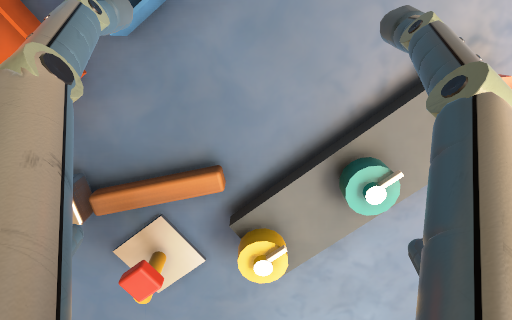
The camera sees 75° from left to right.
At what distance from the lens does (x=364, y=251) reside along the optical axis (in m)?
0.364

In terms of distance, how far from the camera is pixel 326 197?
1.036ft

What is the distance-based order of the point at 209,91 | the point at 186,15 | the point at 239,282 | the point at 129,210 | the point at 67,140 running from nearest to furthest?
the point at 67,140
the point at 186,15
the point at 209,91
the point at 129,210
the point at 239,282

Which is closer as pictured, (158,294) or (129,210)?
(129,210)

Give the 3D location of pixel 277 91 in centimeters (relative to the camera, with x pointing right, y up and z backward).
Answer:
(2.0, 6.3, -30.4)

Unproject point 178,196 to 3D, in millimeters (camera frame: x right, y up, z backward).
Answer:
(-73, -35, -315)

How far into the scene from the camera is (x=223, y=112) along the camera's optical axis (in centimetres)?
31.0

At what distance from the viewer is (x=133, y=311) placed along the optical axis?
389 mm

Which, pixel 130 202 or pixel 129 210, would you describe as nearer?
pixel 130 202

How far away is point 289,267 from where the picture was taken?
1.124 ft

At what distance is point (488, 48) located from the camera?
29.3cm

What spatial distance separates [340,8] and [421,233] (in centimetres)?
24.5

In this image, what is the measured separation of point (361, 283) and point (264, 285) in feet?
0.363

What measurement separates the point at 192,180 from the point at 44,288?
0.885 feet

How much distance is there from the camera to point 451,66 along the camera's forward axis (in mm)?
76

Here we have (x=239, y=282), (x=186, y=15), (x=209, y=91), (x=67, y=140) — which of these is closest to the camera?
(x=67, y=140)

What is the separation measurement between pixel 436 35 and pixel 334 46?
0.210 m

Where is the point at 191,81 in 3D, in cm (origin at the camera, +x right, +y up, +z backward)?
(-5.8, 7.1, -30.0)

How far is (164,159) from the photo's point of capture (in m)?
0.325

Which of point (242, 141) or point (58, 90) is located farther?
point (242, 141)

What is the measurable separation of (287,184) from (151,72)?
0.160 metres

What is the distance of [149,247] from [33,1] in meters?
0.248

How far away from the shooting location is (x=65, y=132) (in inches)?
2.40
